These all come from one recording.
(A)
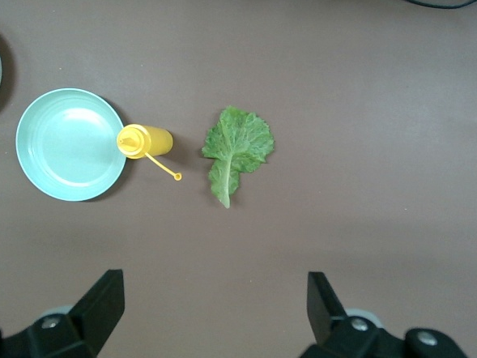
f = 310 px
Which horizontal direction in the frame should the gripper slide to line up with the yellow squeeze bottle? left
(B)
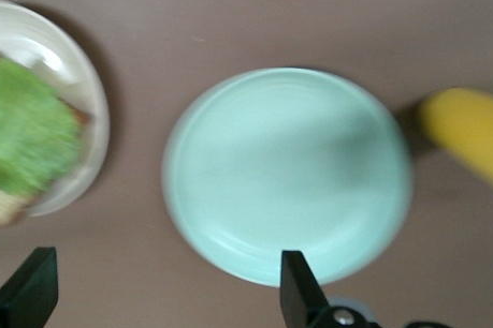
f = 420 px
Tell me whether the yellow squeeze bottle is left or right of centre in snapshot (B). right
